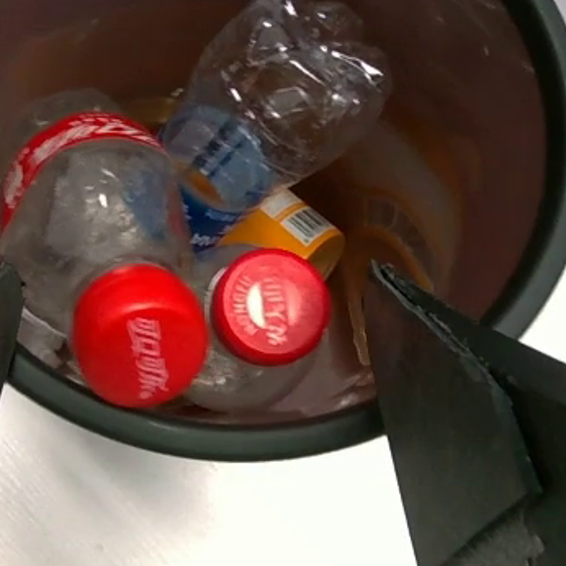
With respect to the red-capped bottle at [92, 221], the fingertips show up on the right side of the frame.
Toward the red-capped bottle, the red cap at [139, 327] must move in the image in this vertical direction: up.
Side of the gripper the red cap at [139, 327] is on (as seen in the image): left
